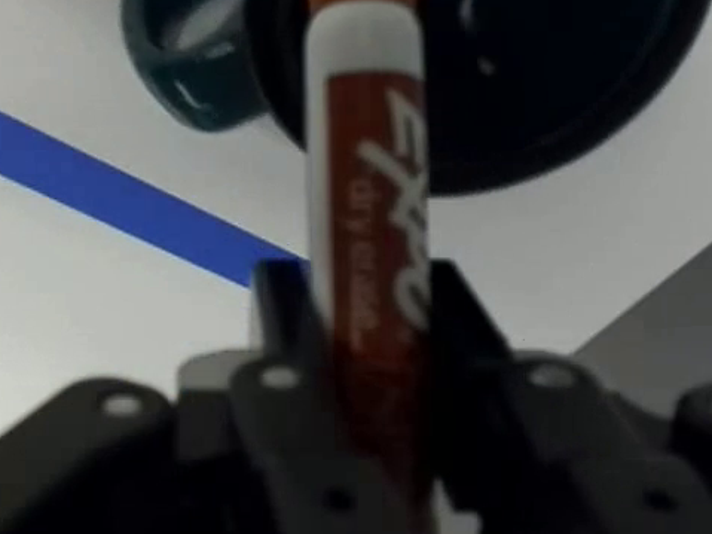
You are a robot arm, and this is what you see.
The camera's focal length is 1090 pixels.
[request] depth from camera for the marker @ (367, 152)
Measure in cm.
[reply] It's about 15.2 cm away.
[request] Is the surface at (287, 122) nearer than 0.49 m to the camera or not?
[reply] yes
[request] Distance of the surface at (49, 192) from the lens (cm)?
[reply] That's 37.1 cm.
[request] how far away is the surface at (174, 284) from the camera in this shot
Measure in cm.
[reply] Its depth is about 41.3 cm.
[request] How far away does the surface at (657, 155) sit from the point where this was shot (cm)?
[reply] Its depth is about 40.4 cm.
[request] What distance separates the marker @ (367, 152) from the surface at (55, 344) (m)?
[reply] approx 0.301 m
